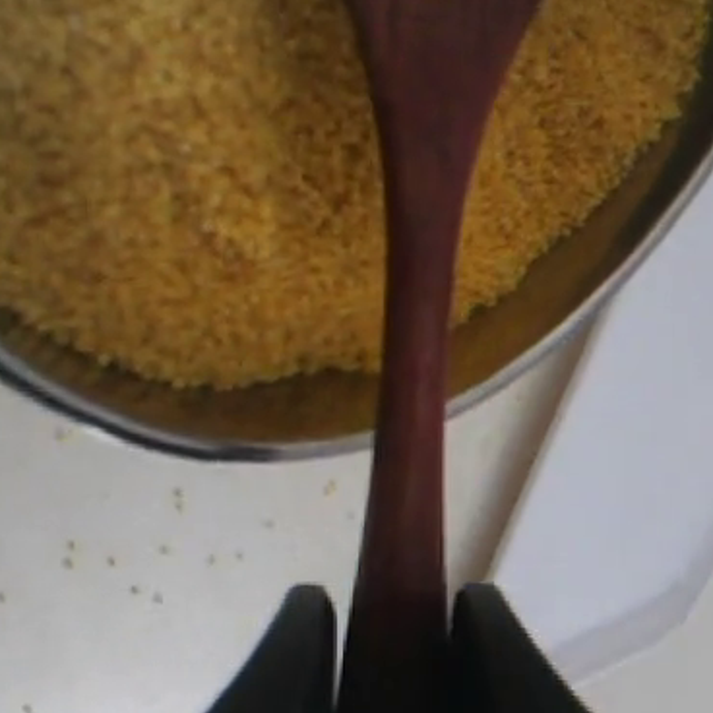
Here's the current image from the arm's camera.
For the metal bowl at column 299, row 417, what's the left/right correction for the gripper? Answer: Should be 1.2 centimetres left.
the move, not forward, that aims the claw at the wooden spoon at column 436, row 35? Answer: Jog 0.5 centimetres right and 7.3 centimetres up.
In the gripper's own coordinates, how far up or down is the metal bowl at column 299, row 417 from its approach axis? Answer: It's 2.6 centimetres up.
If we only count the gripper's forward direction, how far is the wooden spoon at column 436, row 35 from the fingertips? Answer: About 1.1 centimetres, forward only.
